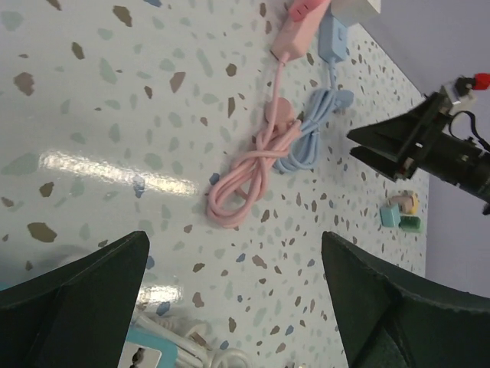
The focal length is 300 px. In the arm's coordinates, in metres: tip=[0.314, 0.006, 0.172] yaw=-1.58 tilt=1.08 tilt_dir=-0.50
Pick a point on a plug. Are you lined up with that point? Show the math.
Plug: at (332, 38)
Spot straight below the gripper: (120, 220)
Offset right in the image ≈ 0.310 m
Offset up in the image ≈ 0.277 m
Image right, in the arm's axes = (cos(yaw), sin(yaw)) = (cos(-1.58), sin(-1.58)) = (-0.009, -1.000)
Image up, in the arm's axes = (-sin(yaw), cos(yaw)) = (1.000, -0.009)
Move = offset right × image right + offset up × image up = 0.310 × (-0.009, -1.000) + 0.277 × (1.000, -0.009) = (0.274, -0.312) m
Target = tip + move = (0.314, 0.006) + (0.274, -0.312) = (0.588, -0.306) m
Distance to move = √(0.274² + (-0.312)²) = 0.415 m
Lined up (within 0.02 m)? 0.415 ≥ 0.02, so no
